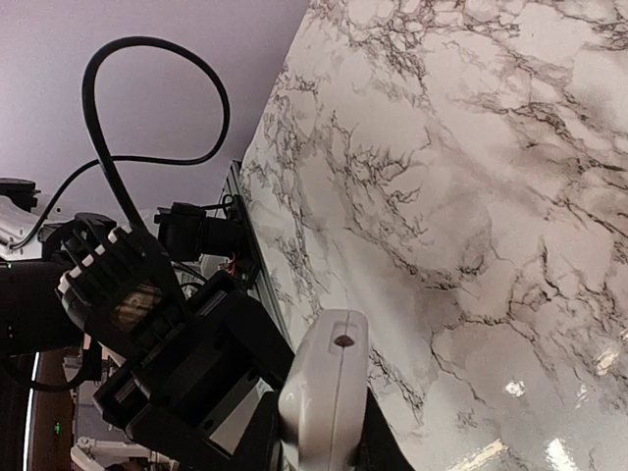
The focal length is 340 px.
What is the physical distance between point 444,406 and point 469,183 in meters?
0.145

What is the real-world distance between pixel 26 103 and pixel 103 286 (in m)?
0.665

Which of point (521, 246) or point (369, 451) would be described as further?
point (521, 246)

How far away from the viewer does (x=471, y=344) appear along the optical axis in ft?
0.588

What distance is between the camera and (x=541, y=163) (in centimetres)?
15.4

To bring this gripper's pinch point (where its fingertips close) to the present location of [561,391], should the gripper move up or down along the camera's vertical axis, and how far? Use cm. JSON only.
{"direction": "down", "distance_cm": 2.8}

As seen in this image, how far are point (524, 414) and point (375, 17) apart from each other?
0.377m

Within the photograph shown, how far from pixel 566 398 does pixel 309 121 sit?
1.273 ft

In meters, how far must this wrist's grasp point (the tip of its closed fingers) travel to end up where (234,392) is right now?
0.092

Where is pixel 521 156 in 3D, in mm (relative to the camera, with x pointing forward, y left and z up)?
(166, -125, 44)

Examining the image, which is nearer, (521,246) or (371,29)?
(521,246)

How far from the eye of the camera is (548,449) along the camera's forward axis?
0.389 ft

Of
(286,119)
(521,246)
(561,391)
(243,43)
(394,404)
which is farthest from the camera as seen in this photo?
(243,43)

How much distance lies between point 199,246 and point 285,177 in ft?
0.587

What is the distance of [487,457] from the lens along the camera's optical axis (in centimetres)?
14.8

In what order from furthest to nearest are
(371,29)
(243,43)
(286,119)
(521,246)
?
1. (243,43)
2. (286,119)
3. (371,29)
4. (521,246)

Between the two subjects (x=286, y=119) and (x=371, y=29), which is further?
(x=286, y=119)

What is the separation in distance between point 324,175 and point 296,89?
0.184m

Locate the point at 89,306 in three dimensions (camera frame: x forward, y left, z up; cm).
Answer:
(8.1, 6.1, -2.1)

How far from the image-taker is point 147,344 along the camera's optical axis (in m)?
0.136

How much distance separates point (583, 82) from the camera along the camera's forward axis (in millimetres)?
129

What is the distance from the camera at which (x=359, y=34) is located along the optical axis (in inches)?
13.17

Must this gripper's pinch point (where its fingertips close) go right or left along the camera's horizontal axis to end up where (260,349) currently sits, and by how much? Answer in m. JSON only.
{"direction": "left", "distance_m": 0.023}

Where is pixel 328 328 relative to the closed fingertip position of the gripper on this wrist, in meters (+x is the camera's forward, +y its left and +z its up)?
(-0.005, -0.004, 0.026)

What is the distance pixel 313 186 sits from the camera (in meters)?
0.380

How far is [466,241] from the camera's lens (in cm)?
19.5

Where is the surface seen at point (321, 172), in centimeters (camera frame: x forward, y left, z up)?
(36.7, -1.6, 6.7)
